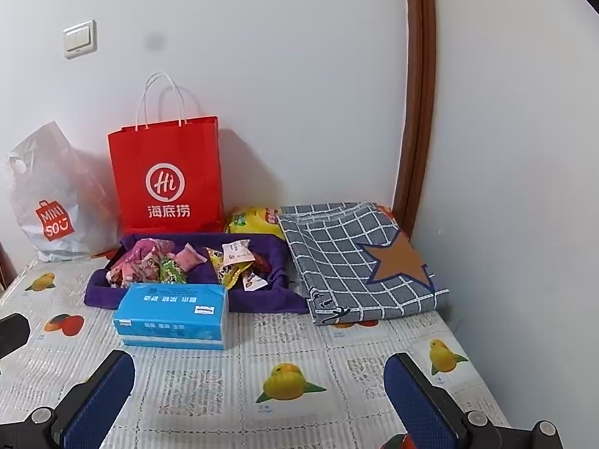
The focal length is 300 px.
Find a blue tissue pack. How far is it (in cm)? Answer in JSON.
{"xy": [156, 313], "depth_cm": 37.7}
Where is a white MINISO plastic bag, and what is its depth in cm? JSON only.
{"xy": [63, 210], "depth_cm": 53.0}
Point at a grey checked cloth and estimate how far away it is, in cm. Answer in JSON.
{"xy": [324, 235], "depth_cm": 62.4}
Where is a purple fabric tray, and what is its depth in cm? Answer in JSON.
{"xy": [276, 298], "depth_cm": 46.0}
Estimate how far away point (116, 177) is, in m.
0.553
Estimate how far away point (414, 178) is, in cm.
65.4
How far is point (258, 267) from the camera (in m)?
0.533
